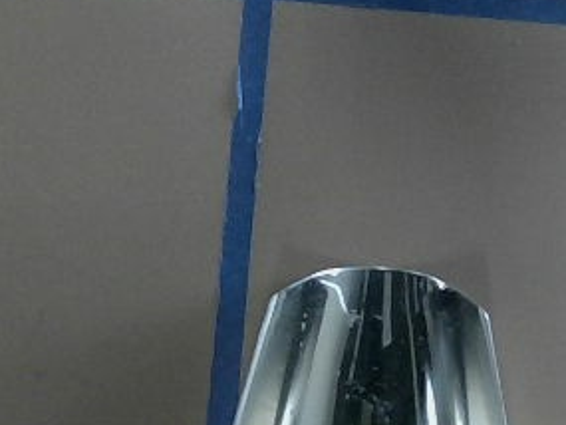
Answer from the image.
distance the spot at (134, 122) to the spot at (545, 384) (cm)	17
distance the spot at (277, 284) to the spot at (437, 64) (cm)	9
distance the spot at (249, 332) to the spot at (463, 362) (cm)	7
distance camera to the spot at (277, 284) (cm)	32
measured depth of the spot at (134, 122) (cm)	33
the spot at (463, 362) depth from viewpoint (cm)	30
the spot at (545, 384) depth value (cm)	31
